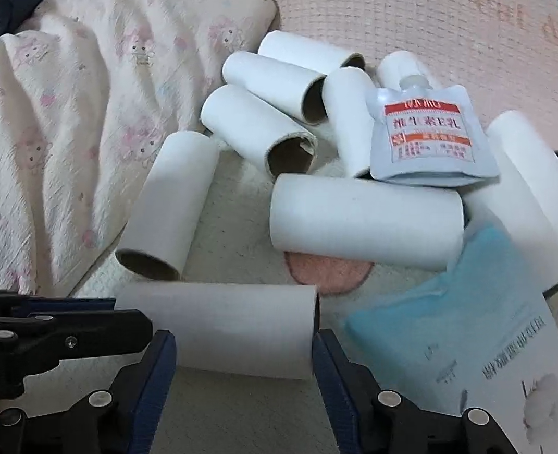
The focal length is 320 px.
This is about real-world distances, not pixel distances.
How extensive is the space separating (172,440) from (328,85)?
0.242 m

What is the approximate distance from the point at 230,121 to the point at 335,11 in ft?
0.568

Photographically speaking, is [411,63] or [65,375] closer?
[65,375]

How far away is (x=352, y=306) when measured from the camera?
0.511ft

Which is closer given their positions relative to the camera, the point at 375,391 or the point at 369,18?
the point at 375,391

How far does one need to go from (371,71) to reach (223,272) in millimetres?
222

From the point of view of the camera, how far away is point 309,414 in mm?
129

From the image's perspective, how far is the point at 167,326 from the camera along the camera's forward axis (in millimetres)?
129

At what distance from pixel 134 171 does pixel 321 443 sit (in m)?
0.218

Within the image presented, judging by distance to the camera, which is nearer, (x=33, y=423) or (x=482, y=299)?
(x=33, y=423)

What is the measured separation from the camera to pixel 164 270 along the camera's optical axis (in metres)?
0.188

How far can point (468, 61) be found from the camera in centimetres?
22.3

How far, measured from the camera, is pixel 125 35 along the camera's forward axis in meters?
0.225

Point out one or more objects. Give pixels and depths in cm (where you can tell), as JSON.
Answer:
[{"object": "small spouted pouch", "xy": [427, 135], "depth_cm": 15.5}, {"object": "light blue packet", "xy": [495, 333]}, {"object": "cream pillow", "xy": [73, 109], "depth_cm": 19.9}]

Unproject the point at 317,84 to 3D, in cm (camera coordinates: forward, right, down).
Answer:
(23.9, 3.3, -11.5)

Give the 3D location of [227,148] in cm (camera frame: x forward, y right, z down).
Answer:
(24.4, -3.9, -6.2)

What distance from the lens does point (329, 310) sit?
15.7 cm

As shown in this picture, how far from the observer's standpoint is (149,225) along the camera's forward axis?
0.177m
